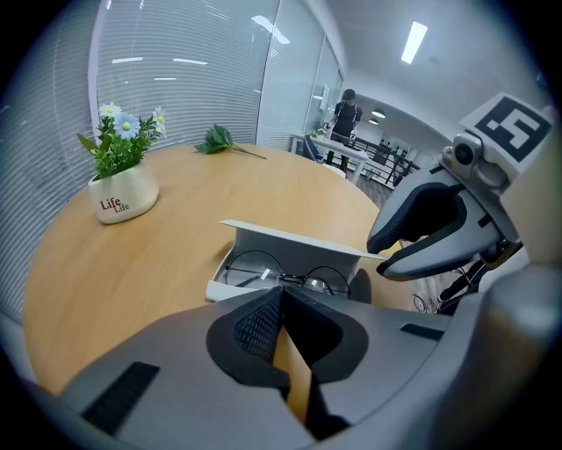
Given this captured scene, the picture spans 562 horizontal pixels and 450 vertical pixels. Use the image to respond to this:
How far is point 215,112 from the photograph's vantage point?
26.37 inches

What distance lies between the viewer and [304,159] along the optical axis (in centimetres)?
58.8

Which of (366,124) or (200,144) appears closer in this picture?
(200,144)

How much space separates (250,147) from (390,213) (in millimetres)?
700

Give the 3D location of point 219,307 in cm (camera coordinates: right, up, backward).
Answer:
(-3.9, -5.2, -7.2)

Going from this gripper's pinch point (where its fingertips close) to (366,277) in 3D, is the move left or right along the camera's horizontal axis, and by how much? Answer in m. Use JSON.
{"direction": "right", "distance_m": 0.111}

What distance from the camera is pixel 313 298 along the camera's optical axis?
85 mm

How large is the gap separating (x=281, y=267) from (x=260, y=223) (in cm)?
8.4

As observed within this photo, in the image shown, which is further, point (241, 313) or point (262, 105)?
point (262, 105)

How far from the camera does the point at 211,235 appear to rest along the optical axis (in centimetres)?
17.0

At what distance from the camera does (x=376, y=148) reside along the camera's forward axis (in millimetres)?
3288

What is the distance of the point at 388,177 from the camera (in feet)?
11.204

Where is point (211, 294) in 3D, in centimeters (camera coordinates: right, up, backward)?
(-6.4, -6.3, -10.5)

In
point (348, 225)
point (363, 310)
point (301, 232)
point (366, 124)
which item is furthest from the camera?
point (366, 124)

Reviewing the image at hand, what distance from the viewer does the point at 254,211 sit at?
226 mm

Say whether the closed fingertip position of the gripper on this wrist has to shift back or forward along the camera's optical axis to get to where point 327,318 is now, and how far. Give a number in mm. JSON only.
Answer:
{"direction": "back", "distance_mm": 48}

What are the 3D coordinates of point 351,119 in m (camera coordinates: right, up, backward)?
(1.310, 1.976, -1.924)

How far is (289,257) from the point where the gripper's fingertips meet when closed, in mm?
43

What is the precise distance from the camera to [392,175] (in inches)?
131.00

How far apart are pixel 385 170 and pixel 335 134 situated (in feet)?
8.708

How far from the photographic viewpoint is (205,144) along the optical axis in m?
0.466

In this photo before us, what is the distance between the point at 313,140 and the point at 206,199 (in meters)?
1.730

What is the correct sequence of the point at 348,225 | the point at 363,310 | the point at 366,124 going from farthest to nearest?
the point at 366,124, the point at 348,225, the point at 363,310

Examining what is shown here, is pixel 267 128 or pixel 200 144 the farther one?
pixel 267 128

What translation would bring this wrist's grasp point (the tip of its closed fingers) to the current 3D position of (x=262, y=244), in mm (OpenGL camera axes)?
(-31, 31, -43)

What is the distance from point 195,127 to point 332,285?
1.011 meters

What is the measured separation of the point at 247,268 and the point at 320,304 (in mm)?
89
